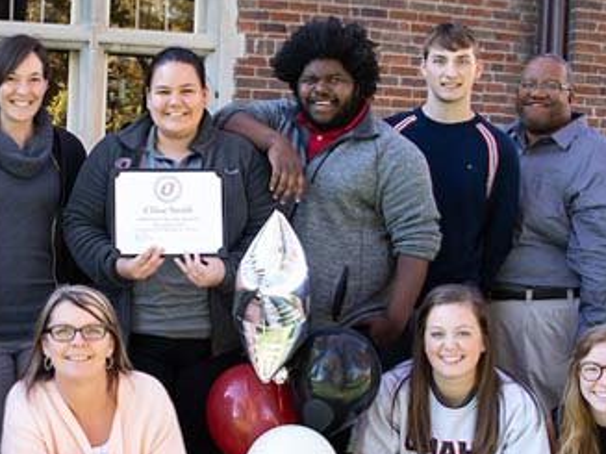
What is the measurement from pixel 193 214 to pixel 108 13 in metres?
4.08

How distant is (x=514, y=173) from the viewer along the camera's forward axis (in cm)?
415

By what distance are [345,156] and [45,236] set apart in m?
1.02

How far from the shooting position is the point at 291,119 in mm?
3871

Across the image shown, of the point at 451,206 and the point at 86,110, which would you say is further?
the point at 86,110

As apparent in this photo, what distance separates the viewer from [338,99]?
373cm

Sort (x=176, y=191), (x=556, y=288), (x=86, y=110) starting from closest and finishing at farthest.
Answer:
(x=176, y=191) < (x=556, y=288) < (x=86, y=110)

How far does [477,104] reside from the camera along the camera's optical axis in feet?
25.9

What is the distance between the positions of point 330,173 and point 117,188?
0.71 metres

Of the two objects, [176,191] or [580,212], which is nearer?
[176,191]

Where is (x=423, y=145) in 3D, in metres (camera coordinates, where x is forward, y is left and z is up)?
(4.11, -0.43, 0.29)

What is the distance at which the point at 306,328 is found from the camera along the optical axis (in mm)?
3433

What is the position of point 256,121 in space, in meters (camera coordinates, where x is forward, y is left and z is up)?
(3.77, 0.16, 0.35)

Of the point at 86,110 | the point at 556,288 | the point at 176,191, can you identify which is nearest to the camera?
the point at 176,191

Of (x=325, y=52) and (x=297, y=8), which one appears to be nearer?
(x=325, y=52)

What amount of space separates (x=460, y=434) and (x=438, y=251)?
2.01ft

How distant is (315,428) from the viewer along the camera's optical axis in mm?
3409

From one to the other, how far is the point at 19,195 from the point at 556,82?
209cm

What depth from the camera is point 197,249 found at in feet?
11.5

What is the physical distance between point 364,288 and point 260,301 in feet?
1.93

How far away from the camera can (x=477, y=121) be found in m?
4.22

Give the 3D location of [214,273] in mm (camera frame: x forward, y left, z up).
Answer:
(3449, 275, -143)

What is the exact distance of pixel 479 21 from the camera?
789 centimetres
